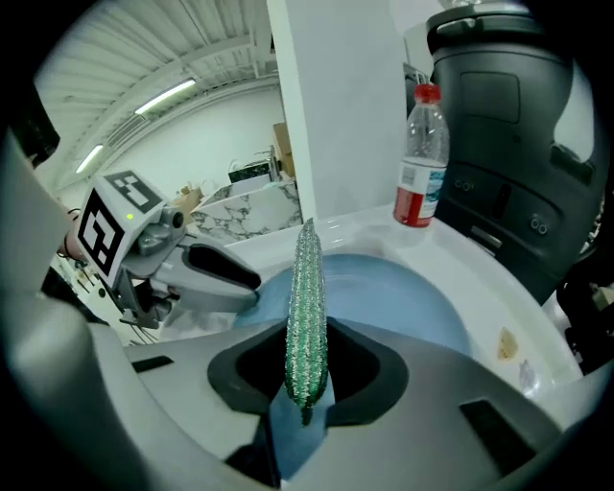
(1) Along the viewing direction, how far away is the scrubber near (308, 308)? Measure in inches. Return JSON.
Solution: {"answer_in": 3.2}
(2) How far away from the viewer does the plate near (403, 297) sit? Measure in inches. Return JSON.
Solution: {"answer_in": 6.2}
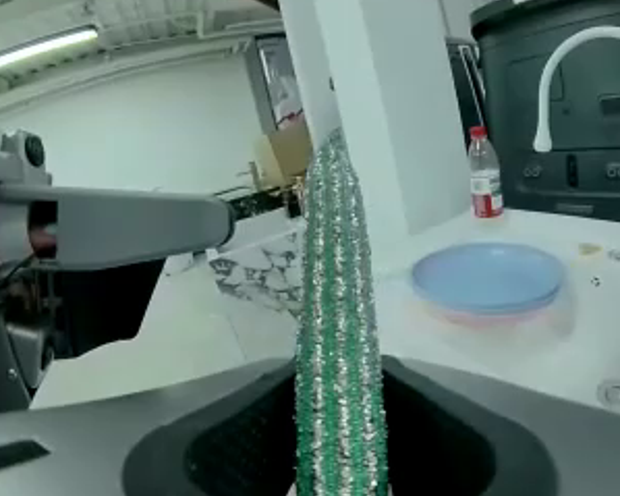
(3) Along the viewing direction, how far away is the scrubber near (339, 357)? Measure in inches. Return JSON.
Solution: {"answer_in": 3.1}
(4) How far away from the viewer does the spot at (444, 102) sit? Measure in inches. Return JSON.
Solution: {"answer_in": 27.0}
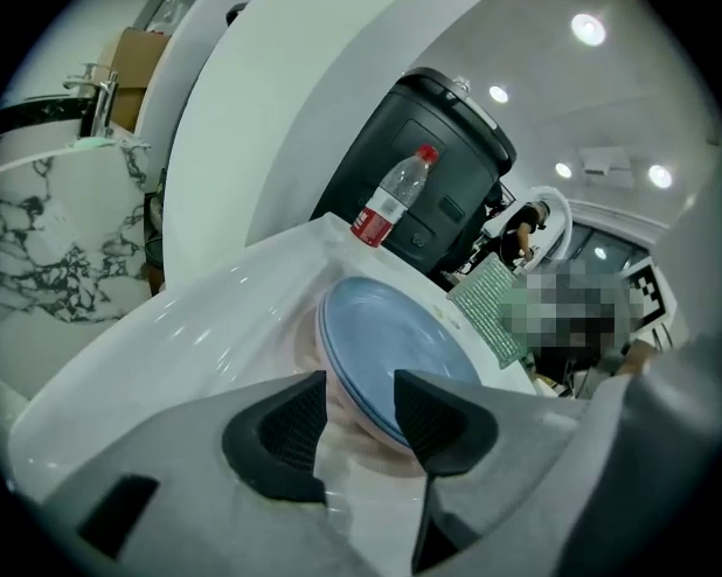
(5) Along the viewing direction, how far away is the red cap near (427, 154)? Measure in inches. Return JSON.
Solution: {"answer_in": 9.0}
(6) How far away from the viewer does the blue plate near (396, 335) sit? Measure in inches. Return JSON.
Solution: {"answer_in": 9.7}
